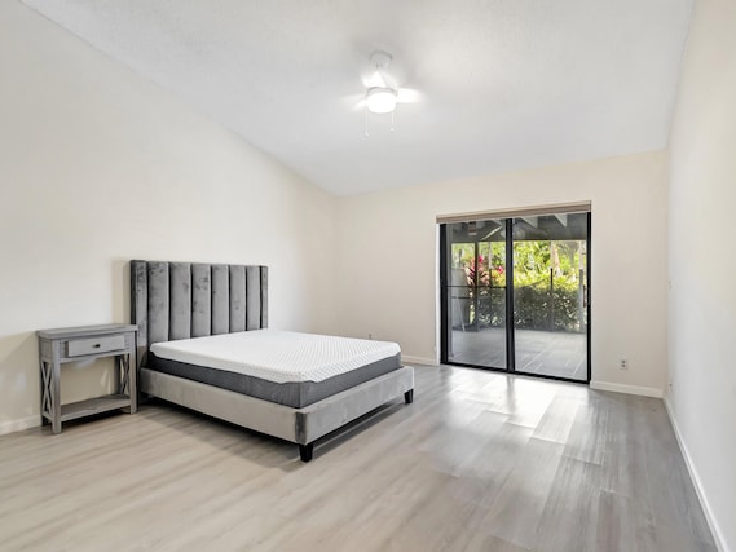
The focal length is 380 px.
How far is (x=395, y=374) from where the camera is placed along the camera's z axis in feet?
11.1

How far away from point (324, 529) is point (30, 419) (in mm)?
2773

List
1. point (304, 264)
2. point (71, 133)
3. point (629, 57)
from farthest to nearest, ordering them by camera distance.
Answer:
point (304, 264) → point (71, 133) → point (629, 57)

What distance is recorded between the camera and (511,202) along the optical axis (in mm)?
4417

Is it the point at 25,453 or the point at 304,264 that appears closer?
the point at 25,453

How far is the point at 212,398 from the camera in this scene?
299cm

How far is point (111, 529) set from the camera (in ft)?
6.06

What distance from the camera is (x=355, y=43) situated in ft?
9.35

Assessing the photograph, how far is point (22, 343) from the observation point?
3051 millimetres

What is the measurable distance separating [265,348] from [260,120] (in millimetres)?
2467

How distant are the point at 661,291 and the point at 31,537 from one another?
15.7 ft

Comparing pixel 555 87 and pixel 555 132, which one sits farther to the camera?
pixel 555 132

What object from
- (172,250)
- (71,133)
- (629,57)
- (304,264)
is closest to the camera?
(629,57)

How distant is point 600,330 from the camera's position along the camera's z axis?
154 inches

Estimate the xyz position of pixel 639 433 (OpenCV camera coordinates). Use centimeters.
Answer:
(205, 119, 282)

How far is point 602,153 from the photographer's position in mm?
3791

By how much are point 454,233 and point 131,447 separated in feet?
13.3

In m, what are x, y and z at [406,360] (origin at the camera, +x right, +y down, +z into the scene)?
(0.54, 1.16, 5.26)

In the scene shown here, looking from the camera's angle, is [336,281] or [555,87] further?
[336,281]

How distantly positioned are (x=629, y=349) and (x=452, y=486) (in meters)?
2.68

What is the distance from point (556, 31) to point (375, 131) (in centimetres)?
199

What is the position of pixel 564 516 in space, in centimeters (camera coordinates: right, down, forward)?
(98, 120, 188)

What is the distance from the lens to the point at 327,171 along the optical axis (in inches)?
204
